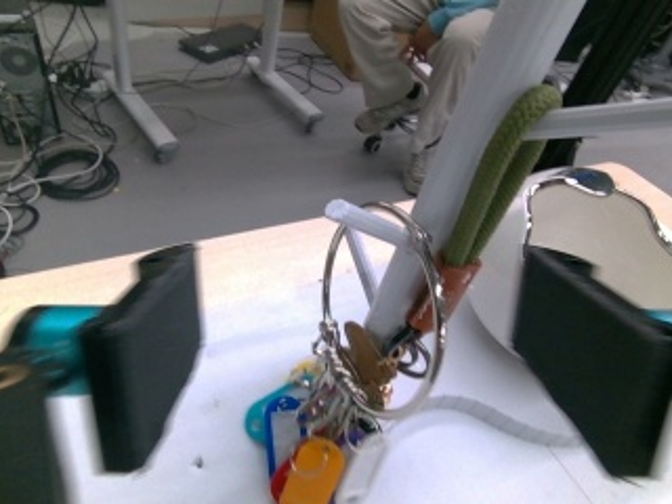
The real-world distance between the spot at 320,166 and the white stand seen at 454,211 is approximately 147.7 cm.
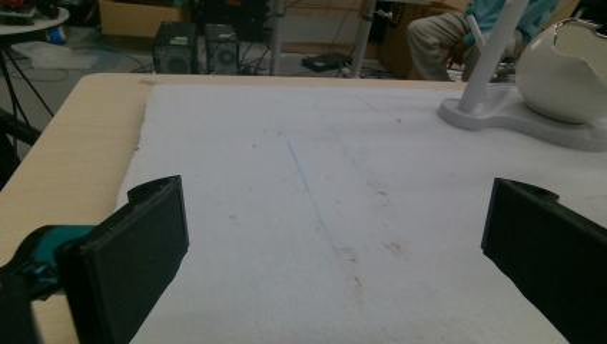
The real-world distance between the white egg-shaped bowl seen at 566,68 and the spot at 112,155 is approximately 49.0 cm.
